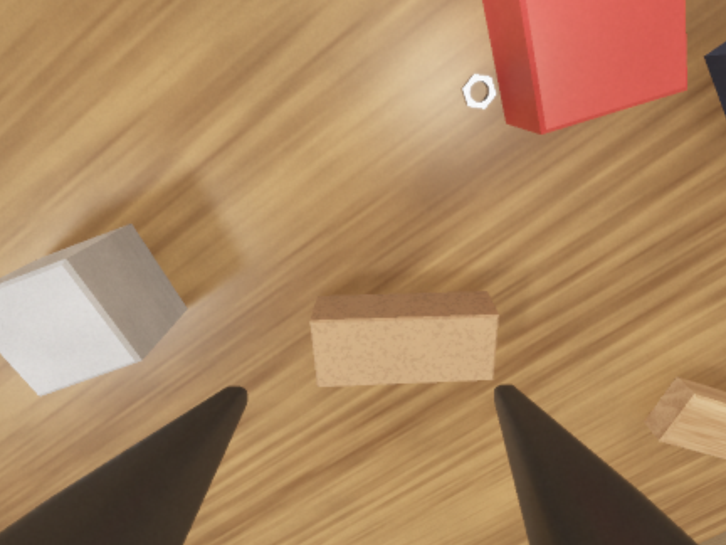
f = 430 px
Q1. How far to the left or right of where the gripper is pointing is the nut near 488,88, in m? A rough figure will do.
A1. Roughly 0.04 meters right.

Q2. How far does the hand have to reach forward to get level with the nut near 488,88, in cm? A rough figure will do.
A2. Roughly 6 centimeters ahead of the tips.

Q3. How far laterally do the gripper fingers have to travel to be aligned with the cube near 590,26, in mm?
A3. Best guess: 55 millimeters right.

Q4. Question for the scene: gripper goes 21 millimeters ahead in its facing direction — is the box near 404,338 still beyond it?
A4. Yes

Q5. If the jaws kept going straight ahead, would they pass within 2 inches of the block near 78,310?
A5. No

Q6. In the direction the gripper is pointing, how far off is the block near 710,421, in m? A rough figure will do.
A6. Looks like 0.06 meters.

